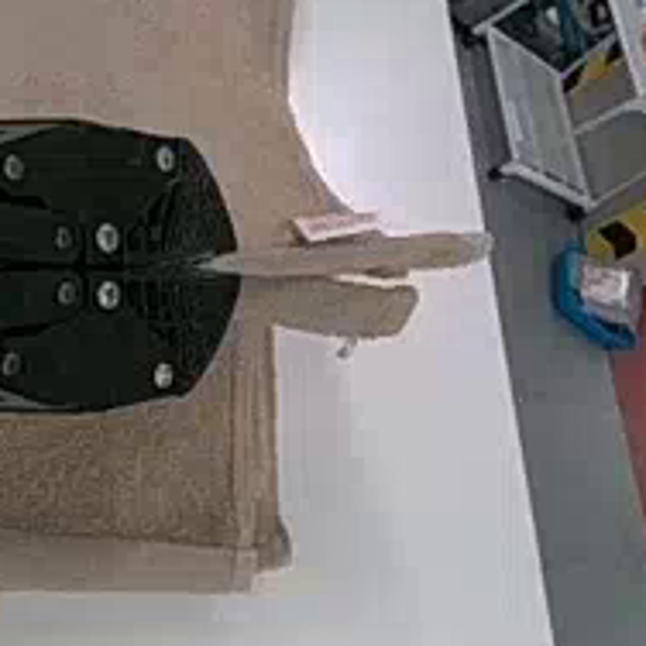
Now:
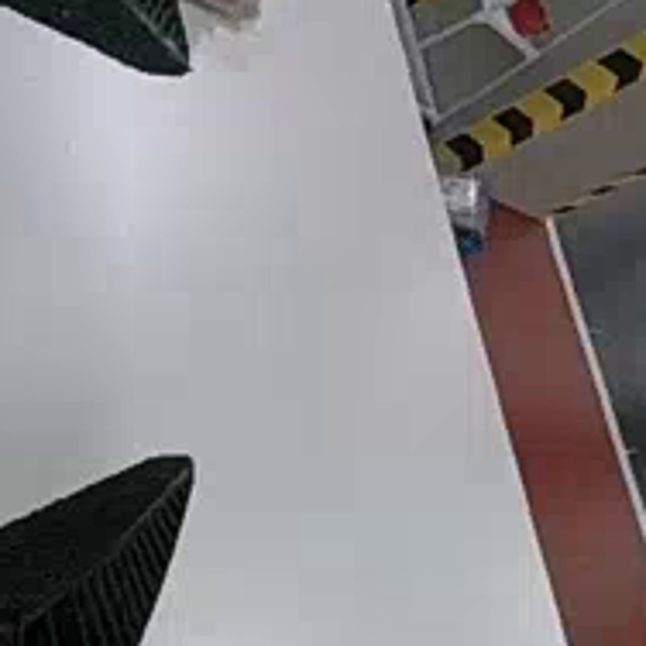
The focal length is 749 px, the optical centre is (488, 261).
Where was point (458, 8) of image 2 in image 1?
[612, 94]
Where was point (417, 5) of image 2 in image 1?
[573, 90]
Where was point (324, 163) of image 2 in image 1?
[340, 370]
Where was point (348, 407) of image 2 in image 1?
out of view
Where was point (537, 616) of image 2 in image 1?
out of view
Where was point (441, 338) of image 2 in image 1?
[480, 588]
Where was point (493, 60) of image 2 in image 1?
out of view
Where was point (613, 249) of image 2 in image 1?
out of view
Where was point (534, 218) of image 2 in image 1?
out of view
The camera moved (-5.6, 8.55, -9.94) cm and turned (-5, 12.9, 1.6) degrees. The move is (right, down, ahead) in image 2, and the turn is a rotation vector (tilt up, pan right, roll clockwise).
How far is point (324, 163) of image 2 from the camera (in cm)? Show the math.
Same point in image 1: (340, 370)
Lens distortion: small
Corrected for the turn = (340, 370) rotated by (5, -12.9, -1.6) degrees = (158, 316)
Parallax in x = 158 - 324 = -166 px
Pixels from centre = 158 - 488 = -330 px
Depth = (focal length * move right - pixels from centre * move ahead) / parallax = (749 * (-5.6) - (-330) * (-9.94)) / (-166) = (-4194.4 - 3280.2) / (-166) = -7474.6 / (-166) = 45.0 cm
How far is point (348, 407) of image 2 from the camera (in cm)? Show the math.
Same point in image 1: out of view, so can't triangulate
Depth by eye ~ 38.1 cm
